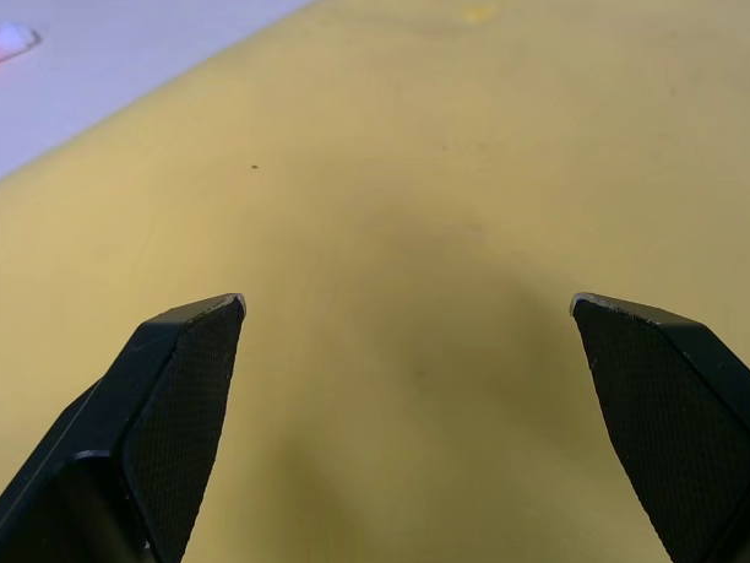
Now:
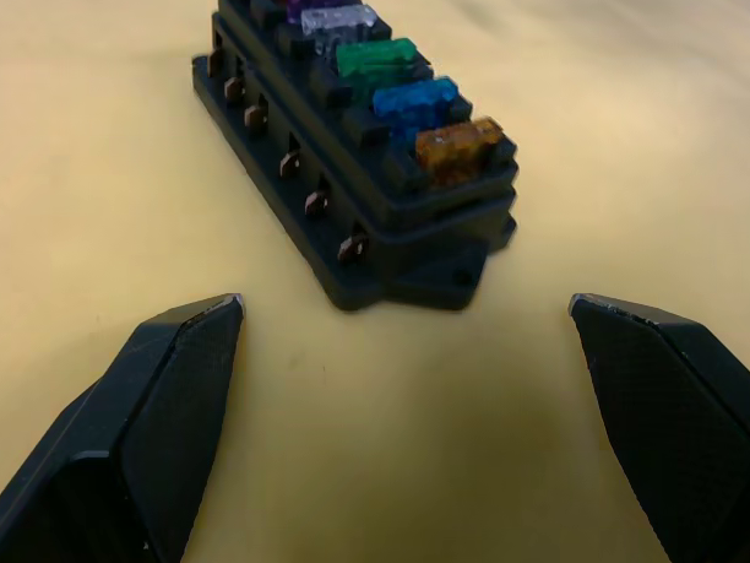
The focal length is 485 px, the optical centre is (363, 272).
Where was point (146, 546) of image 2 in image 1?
on the gripper
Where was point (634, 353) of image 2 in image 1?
on the gripper
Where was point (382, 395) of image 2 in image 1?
out of view
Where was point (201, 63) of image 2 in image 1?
out of view
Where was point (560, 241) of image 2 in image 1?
out of view
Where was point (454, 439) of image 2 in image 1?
out of view
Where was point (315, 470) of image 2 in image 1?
out of view
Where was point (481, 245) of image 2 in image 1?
out of view
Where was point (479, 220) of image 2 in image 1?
out of view
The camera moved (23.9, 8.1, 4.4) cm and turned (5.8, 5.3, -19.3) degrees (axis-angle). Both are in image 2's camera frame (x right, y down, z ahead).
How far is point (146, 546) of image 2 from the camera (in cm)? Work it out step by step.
In image 1: it moves with the camera, so can't triangulate
Depth ~ 6.2 cm
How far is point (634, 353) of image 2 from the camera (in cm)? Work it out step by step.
In image 1: it moves with the camera, so can't triangulate
Depth ~ 7.8 cm
